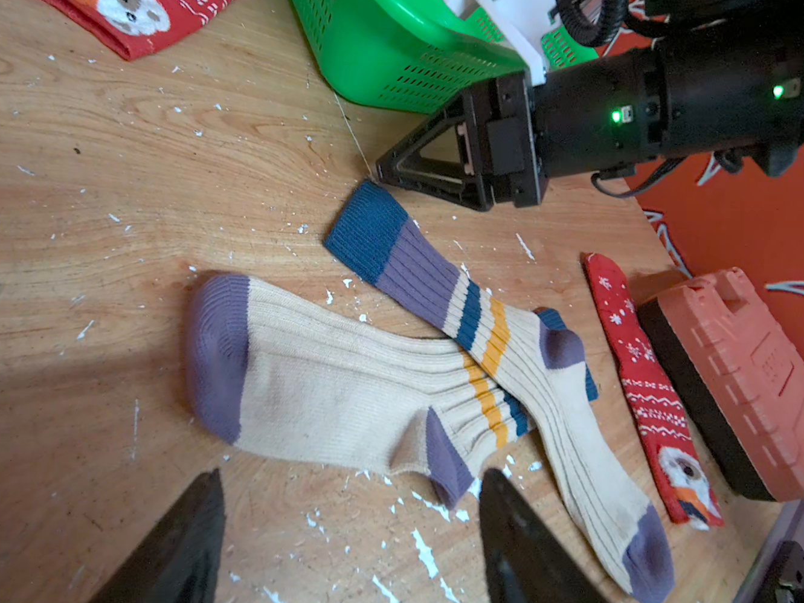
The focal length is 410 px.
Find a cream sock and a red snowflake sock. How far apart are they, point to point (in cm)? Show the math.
Cream sock: at (312, 388), depth ≈ 19.9 cm
Red snowflake sock: at (659, 413), depth ≈ 36.2 cm
Gap across the image ≈ 30.4 cm
Depth gap = 36.2 − 19.9 = 16.3 cm
Straight-line distance = √(gap across the image² + depth gap²) = √(30.4² + 16.3²) = 34.5 cm
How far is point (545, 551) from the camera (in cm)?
7.0
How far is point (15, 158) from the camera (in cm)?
18.1
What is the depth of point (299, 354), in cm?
20.7
